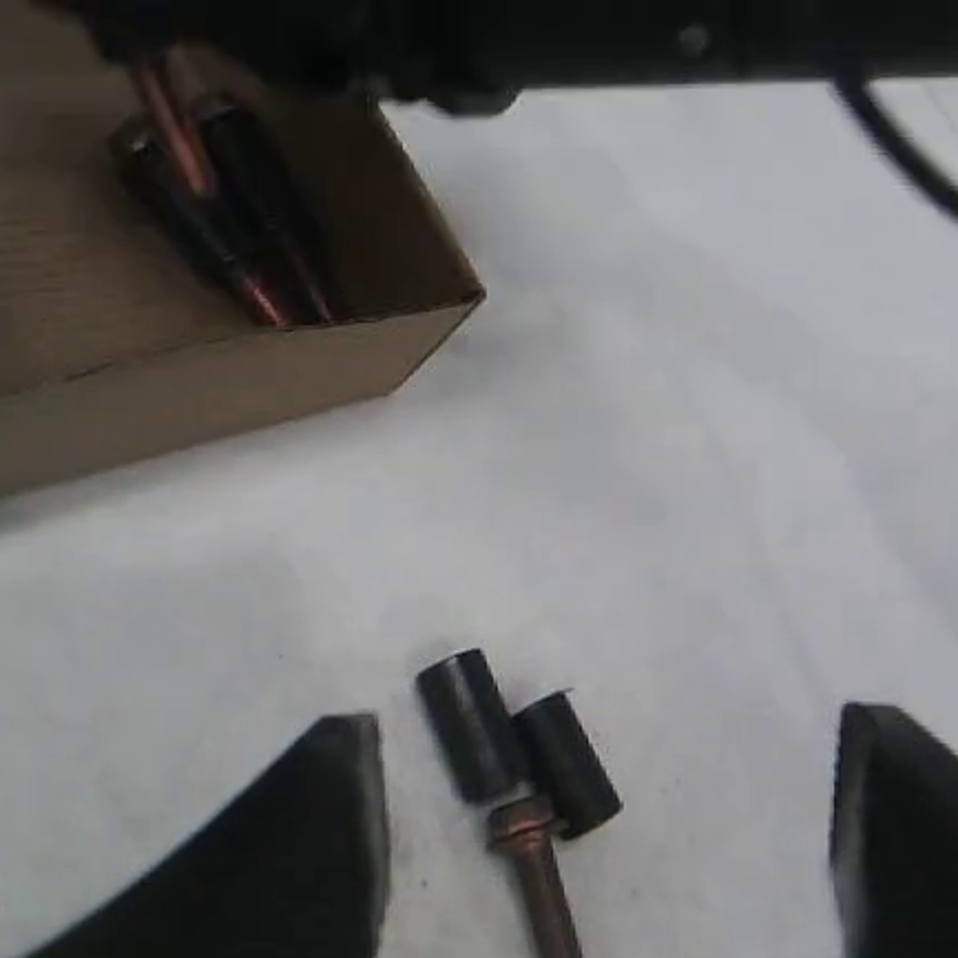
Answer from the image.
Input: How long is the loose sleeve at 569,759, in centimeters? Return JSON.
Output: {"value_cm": 3.5}
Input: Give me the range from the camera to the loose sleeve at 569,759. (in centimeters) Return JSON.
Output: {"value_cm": 28.3}
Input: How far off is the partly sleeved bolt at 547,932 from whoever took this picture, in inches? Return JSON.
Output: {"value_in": 10.5}
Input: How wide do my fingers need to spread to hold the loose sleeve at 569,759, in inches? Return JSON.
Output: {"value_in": 0.7}
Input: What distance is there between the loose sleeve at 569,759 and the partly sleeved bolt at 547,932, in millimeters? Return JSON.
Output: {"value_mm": 41}
